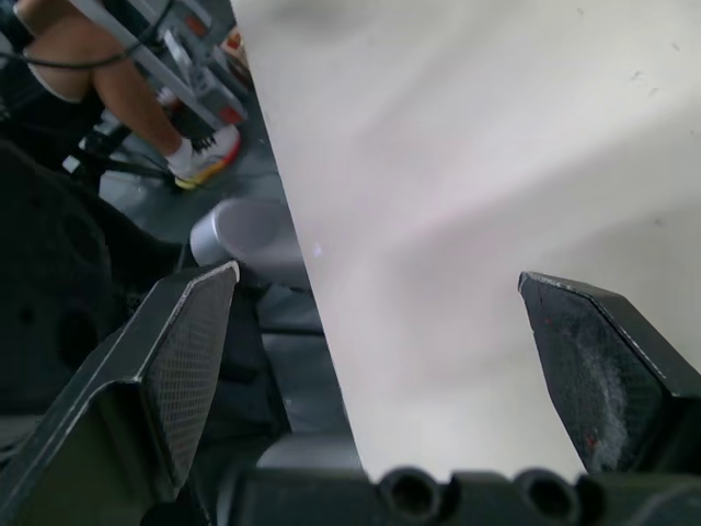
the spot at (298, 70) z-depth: 10.0 inches
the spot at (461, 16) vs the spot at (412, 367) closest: The spot at (412, 367)
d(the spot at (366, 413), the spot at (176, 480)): 4.1 inches
